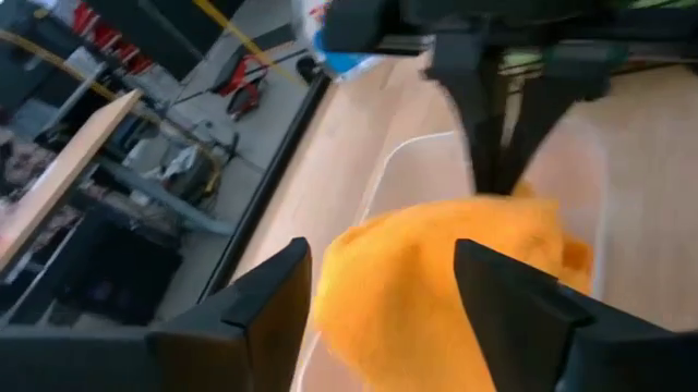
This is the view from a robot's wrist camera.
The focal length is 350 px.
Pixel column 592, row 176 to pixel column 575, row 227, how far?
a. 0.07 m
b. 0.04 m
b
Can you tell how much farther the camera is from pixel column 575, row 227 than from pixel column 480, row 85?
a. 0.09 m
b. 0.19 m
a
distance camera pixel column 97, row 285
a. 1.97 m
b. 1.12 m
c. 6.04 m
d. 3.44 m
a
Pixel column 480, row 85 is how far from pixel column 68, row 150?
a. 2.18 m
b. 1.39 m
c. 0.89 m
a
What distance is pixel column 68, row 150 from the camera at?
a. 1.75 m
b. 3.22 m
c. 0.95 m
a
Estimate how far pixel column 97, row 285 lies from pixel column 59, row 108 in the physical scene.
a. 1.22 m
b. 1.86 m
a
